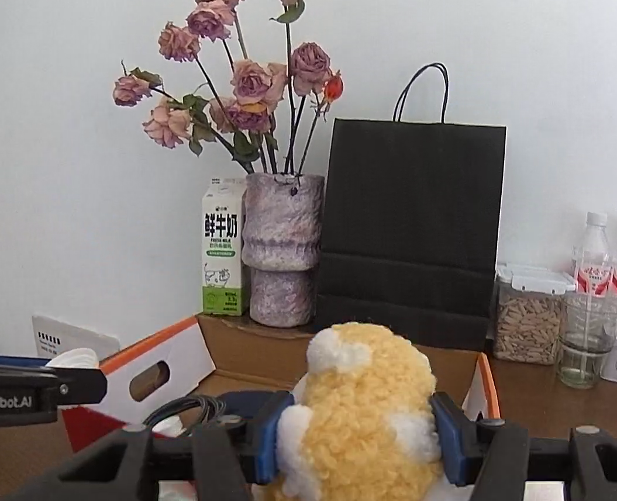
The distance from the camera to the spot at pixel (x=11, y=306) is 48 inches.
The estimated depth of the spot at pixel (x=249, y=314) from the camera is 29 inches.
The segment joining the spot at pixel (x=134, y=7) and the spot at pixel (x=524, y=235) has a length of 39 inches.
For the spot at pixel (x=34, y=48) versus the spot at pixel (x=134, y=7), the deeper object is the spot at pixel (x=34, y=48).
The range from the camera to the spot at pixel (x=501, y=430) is 3 inches.
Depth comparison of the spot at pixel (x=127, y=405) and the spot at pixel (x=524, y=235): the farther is the spot at pixel (x=524, y=235).
